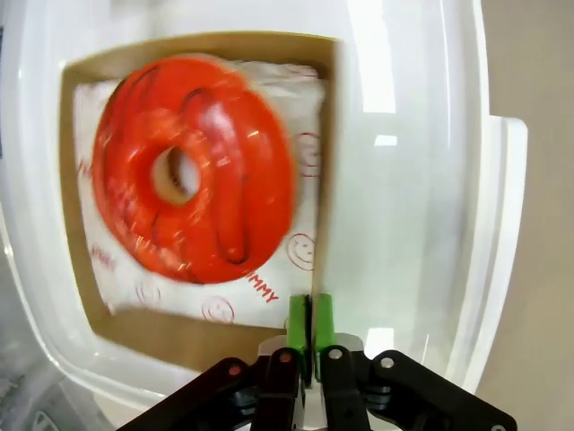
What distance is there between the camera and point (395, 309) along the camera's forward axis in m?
0.147

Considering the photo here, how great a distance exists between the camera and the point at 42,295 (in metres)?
0.197

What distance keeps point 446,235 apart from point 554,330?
0.106 metres

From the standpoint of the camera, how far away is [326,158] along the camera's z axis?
131 mm

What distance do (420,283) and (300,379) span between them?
3.02 inches

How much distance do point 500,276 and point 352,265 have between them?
65 millimetres

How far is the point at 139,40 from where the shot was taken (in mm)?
136

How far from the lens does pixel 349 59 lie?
0.397ft

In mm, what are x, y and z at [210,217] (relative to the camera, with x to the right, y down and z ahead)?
(-30, -1, 126)

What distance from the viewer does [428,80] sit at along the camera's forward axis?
0.116 metres

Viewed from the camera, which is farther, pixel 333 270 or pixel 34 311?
pixel 34 311

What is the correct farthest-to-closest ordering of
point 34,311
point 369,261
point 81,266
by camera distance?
point 34,311 → point 81,266 → point 369,261

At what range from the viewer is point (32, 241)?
187mm

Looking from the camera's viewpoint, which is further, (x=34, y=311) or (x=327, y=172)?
(x=34, y=311)

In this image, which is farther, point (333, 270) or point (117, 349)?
point (117, 349)

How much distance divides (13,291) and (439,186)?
0.288 metres

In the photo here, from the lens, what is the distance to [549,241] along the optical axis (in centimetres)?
12.6

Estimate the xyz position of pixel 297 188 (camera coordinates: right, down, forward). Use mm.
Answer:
(4, -14, 139)

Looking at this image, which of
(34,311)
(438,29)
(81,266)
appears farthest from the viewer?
(34,311)

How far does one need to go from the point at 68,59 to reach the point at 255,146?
0.144 metres

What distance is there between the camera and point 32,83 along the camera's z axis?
0.158m

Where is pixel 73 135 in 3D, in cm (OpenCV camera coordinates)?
(-12.1, -4.8, 15.1)

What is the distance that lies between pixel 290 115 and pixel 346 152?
2.8 cm
